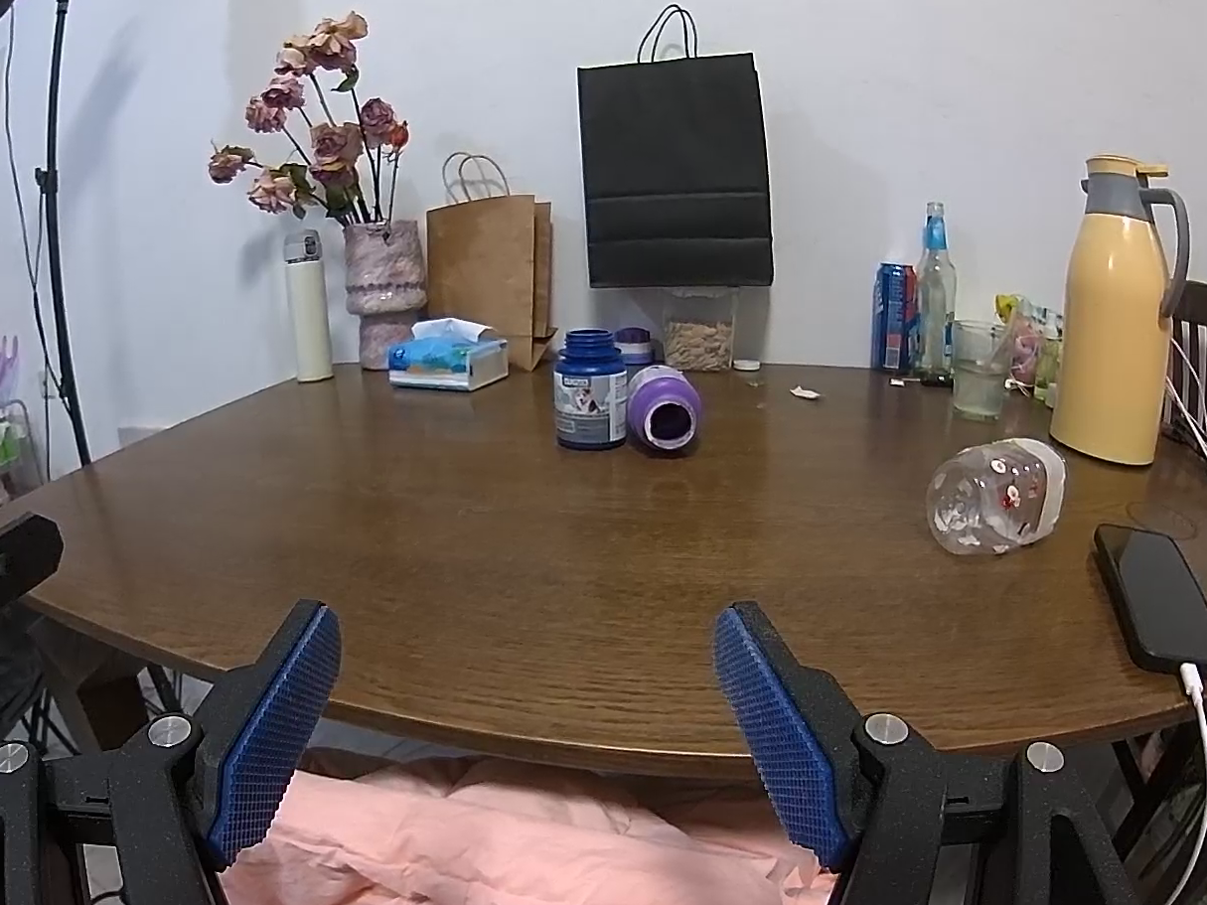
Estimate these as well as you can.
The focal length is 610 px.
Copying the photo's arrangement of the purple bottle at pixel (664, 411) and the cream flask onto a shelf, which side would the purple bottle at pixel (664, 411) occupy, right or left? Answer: right
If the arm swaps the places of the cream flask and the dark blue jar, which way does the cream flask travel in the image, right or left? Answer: right
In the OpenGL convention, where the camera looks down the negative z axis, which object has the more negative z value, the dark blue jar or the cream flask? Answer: the cream flask
